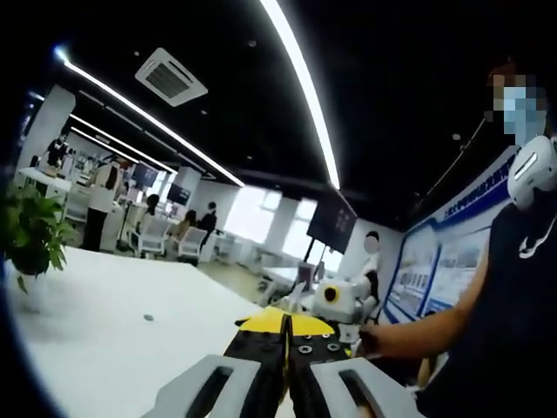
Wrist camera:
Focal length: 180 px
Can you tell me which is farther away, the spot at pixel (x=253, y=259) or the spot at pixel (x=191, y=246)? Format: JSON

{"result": "spot at pixel (x=253, y=259)"}

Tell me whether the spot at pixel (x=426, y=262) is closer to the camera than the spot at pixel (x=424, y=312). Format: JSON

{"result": false}

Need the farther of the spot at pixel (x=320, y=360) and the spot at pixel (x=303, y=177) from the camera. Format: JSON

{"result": "spot at pixel (x=303, y=177)"}

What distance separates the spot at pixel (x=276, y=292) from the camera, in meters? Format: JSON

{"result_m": 2.44}

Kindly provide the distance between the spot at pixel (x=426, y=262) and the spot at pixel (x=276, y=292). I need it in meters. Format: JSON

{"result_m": 2.32}

